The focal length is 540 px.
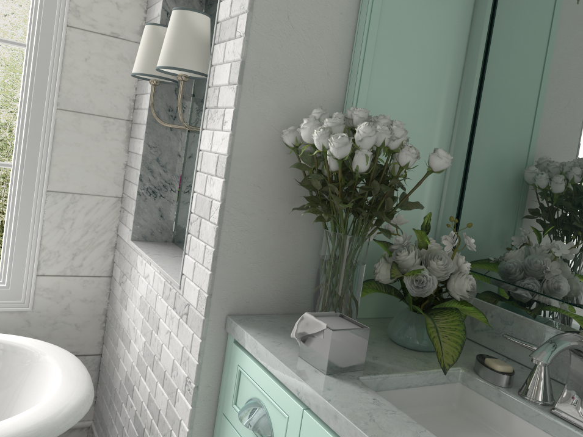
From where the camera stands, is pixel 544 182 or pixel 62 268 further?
pixel 62 268

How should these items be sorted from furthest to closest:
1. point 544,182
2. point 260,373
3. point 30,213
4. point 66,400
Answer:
point 30,213, point 66,400, point 544,182, point 260,373

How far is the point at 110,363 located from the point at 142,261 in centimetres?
62

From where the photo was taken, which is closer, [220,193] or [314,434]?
[314,434]

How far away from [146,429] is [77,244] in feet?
3.21

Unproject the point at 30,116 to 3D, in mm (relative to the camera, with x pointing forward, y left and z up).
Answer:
(2337, 1126, 440)

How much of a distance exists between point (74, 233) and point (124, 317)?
48 centimetres

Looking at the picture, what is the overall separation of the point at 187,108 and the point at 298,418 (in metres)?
1.55

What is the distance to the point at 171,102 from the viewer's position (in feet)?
7.67

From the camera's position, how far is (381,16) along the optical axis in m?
1.61

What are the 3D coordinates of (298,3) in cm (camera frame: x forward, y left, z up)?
(154, -2, 62)

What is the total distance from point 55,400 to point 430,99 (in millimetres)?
1539

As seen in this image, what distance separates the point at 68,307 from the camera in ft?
8.39

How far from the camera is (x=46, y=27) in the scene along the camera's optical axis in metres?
2.30

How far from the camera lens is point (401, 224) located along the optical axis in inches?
63.9

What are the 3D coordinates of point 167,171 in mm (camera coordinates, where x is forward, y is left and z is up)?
(2382, 545, 209)

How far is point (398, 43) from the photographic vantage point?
1660 mm

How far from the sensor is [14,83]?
22.0 feet

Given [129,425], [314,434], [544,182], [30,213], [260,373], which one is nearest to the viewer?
[314,434]

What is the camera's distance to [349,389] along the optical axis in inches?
47.5

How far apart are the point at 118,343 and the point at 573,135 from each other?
1960mm

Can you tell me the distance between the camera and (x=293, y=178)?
1.63 m

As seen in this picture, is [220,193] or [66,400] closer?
[220,193]
